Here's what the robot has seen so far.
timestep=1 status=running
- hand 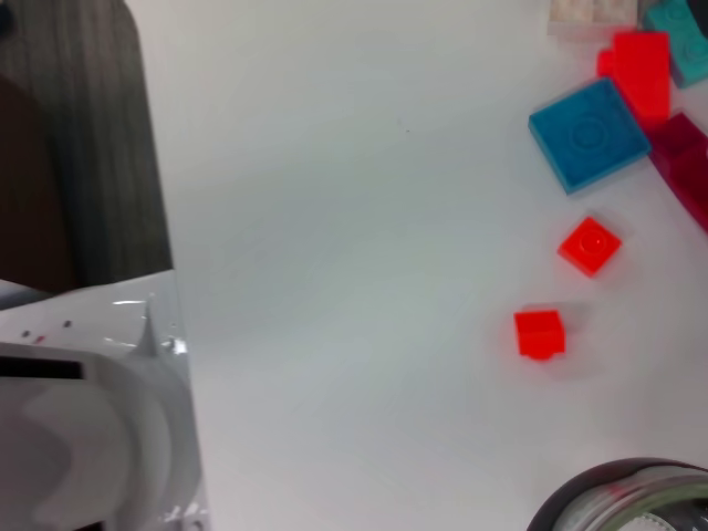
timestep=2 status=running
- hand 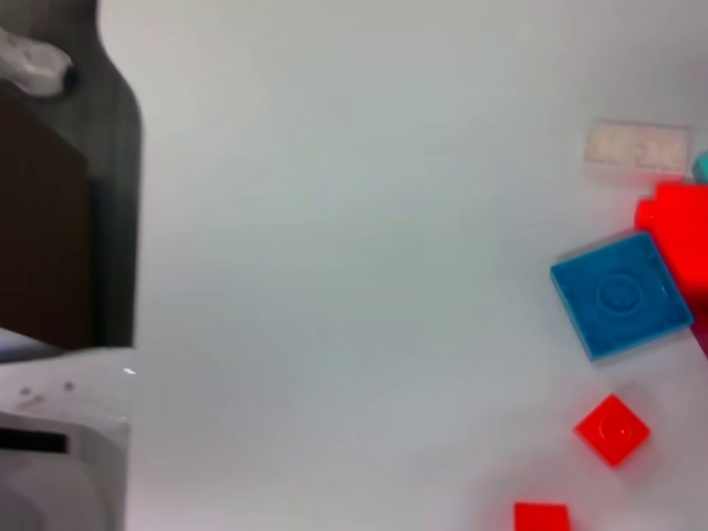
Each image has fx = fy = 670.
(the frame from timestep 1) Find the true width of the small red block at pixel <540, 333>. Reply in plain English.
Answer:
For the small red block at pixel <540, 333>, the width is 1.6 centimeters.
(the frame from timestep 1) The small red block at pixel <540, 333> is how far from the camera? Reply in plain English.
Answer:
From where the picture was taken, the small red block at pixel <540, 333> is about 23.3 centimeters away.
